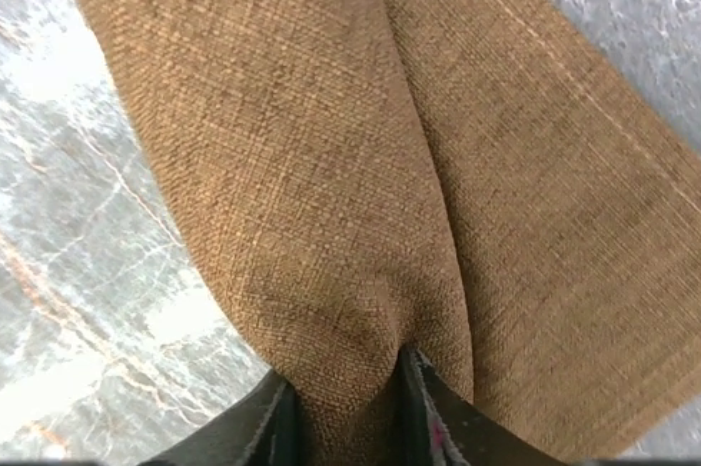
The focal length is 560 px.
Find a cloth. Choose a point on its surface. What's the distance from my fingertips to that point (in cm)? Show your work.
Where the fingertips would meet: pixel (355, 362), depth ≈ 14.9 cm
Cloth: pixel (398, 157), depth ≈ 11.6 cm
Ahead = object depth − fingertip depth = 11.6 − 14.9 = -3.3 cm
Right of the fingertips ≈ 0.9 cm
Down from the fingertips ≈ -4.7 cm
Straight-line distance = √(ahead² + right² + down²) = √((-3.3)² + 0.9² + (-4.7)²) = 5.8 cm
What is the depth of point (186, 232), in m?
0.119
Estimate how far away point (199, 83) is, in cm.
10.9
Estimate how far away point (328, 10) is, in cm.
10.8
